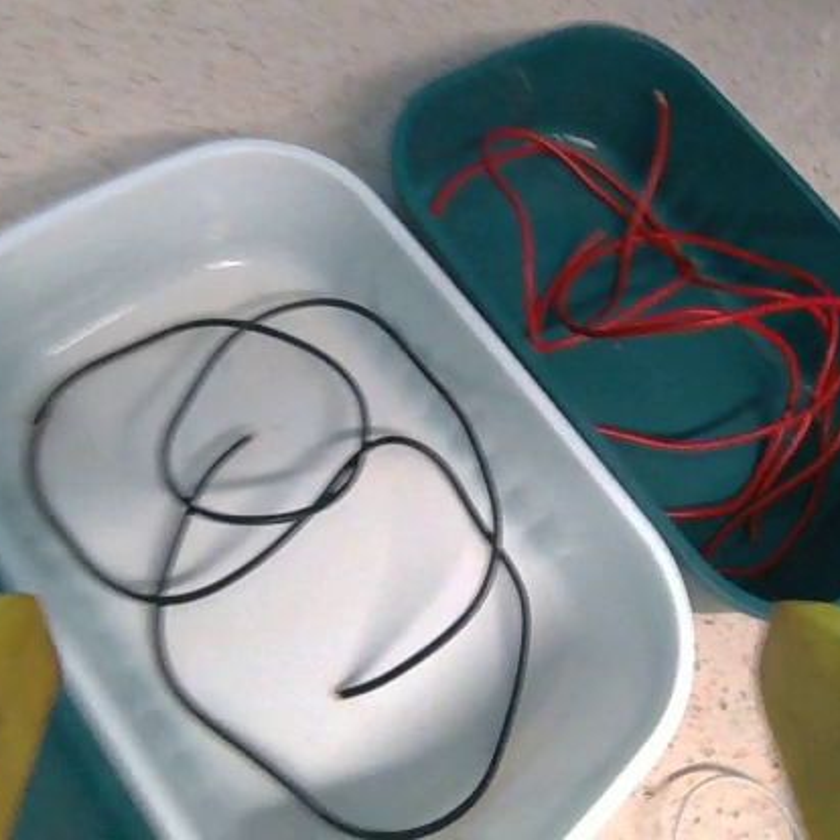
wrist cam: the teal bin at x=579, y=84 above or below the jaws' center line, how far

A correction of 1.7 cm up.

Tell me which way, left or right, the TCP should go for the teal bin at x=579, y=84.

Should be right.

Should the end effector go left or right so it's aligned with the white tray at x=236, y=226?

left

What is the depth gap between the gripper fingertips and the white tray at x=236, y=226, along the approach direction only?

23.2 cm from the fingertips.

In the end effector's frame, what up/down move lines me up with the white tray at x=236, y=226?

It's 2.5 cm down.

